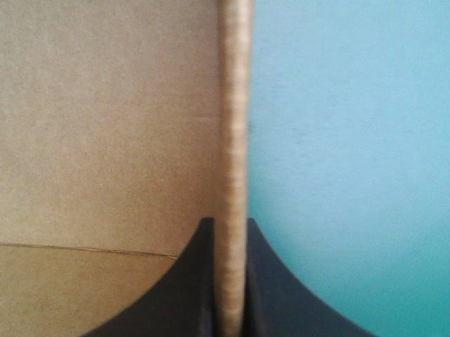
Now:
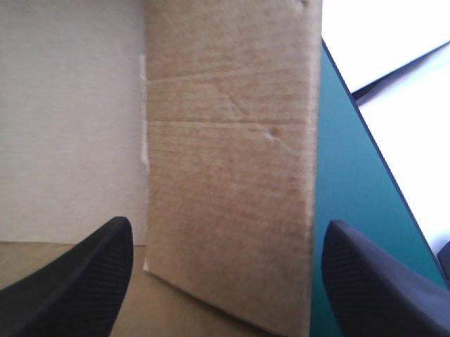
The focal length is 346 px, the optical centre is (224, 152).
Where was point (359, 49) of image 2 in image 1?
out of view
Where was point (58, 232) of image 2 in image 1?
[376, 130]
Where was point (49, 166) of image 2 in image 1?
[394, 80]
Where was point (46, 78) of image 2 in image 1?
[423, 19]
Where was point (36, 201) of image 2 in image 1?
[372, 100]
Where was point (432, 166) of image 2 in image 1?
out of view
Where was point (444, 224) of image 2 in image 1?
out of view
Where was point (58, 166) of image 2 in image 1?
[399, 83]
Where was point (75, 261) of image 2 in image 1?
on the gripper
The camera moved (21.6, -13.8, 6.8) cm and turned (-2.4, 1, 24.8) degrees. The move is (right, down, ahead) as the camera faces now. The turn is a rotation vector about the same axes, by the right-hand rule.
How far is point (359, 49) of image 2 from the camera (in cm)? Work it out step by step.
Same point in image 1: out of view, so can't triangulate
Depth by eye ≈ 33.9 cm
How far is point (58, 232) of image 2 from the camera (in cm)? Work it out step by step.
Same point in image 1: (376, 130)
Lens distortion: small
Corrected for the turn = (376, 130) rotated by (2.4, -1, -24.8) degrees = (344, 55)
Shift in x = 344 - 58 = 286 px
Pixels from centre = 344 - 224 = 120 px
Depth = (focal length * move right - pixels from centre * move ahead) / shift = (346 * 21.6 - 120 * 6.8) / 286 = (7473.6 - 816) / 286 = 6657.6 / 286 = 23.3 cm
